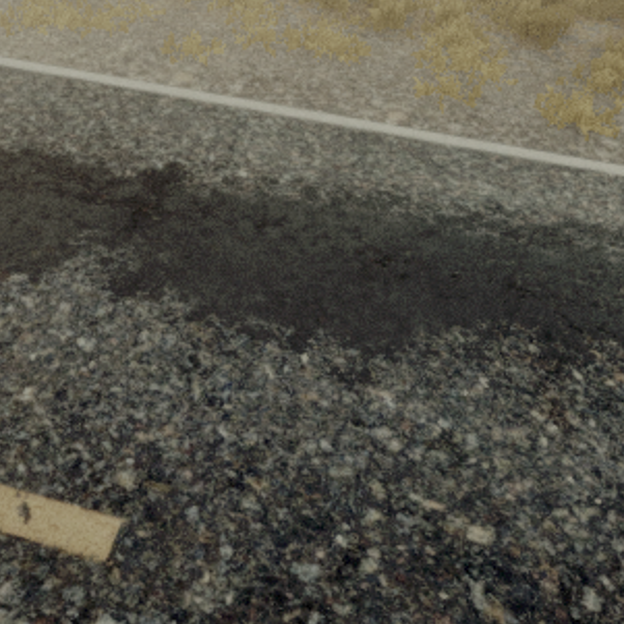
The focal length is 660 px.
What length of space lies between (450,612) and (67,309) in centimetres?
236

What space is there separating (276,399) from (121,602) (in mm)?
1109

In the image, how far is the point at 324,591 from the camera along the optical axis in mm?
2937

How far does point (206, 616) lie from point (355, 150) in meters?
3.37

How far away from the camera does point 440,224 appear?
453 cm

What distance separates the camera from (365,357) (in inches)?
146

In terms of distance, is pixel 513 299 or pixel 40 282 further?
pixel 513 299

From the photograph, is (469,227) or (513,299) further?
(469,227)

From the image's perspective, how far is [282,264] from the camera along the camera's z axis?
4.11 m

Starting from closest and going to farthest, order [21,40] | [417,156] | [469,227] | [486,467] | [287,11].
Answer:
1. [486,467]
2. [469,227]
3. [417,156]
4. [21,40]
5. [287,11]

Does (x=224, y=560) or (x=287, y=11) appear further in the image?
(x=287, y=11)

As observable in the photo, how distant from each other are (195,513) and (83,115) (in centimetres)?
338

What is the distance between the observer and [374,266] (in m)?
4.18

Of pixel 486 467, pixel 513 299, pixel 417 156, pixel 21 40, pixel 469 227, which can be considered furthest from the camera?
pixel 21 40

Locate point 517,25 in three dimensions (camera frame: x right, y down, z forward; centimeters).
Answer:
(227, -317, 702)

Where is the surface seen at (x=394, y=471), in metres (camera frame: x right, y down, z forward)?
(0.37, 0.70, 3.30)

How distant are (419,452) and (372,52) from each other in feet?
14.9

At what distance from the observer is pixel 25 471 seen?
3.10 metres

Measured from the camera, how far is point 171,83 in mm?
5734

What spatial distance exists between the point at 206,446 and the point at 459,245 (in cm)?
213

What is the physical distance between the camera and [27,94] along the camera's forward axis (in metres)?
5.17

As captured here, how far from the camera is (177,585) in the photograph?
2.89m

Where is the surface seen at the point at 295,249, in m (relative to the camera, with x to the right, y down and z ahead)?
(-0.11, -0.41, 4.21)
